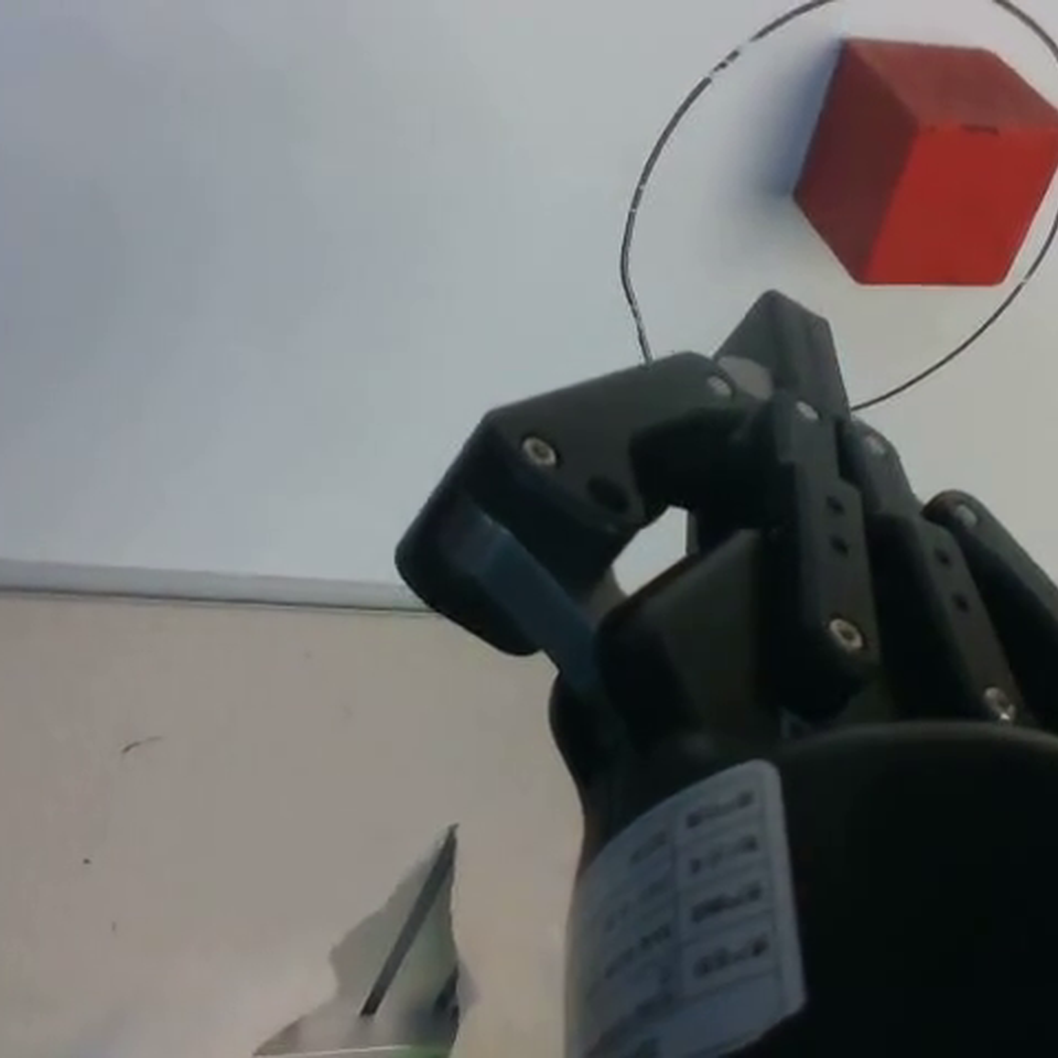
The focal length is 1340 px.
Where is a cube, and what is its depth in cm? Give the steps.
Position in the image: (935, 155)
Opposite edges: (894, 283), (969, 50)
Size in pixels = √((969 - 894)² + (283 - 50)²) = 245 px
Physical size ≈ 7.2 cm
Distance = focal length × physical size / size in pixels = 1340 × 7.2 / 245 = 39.4 cm
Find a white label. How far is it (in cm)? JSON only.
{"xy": [684, 937], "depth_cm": 11.2}
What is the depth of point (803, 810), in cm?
11.5
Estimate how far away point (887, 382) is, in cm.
49.3
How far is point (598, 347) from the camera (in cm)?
44.6
